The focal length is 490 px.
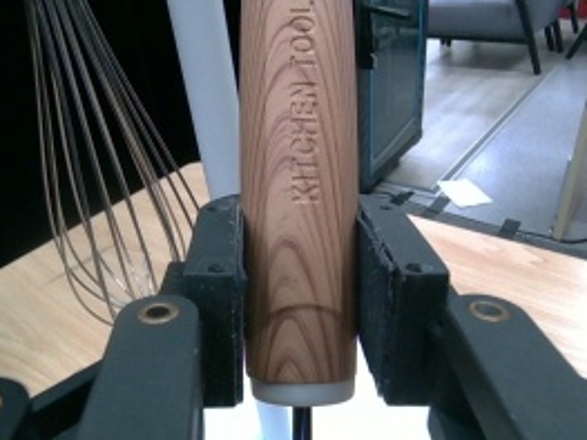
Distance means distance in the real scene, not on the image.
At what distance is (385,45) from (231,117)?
5.358 ft

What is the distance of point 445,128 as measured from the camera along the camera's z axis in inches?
95.41

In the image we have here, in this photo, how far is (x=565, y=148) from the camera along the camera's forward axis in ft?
6.88

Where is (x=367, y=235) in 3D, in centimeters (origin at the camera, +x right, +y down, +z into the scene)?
(1.3, 0.3, 9.0)

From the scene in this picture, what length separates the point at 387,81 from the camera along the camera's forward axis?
70.94 inches

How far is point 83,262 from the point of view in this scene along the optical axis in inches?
19.71

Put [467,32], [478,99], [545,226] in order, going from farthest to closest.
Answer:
[467,32] → [478,99] → [545,226]

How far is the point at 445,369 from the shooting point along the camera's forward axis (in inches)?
2.96

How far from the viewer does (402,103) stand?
1995 mm

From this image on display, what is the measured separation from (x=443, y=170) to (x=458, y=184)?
129 millimetres

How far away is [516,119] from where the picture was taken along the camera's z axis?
2433 millimetres

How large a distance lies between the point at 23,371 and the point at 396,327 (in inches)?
15.36

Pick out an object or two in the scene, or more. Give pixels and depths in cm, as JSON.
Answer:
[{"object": "handle", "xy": [300, 157], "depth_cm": 9.3}]

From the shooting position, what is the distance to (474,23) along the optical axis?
3.01 m

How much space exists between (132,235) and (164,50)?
39.71 inches

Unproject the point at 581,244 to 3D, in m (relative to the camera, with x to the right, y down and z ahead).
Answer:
(0.906, 0.078, 1.570)

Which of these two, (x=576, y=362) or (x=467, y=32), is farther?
(x=467, y=32)

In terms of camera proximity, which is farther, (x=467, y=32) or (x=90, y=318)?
(x=467, y=32)
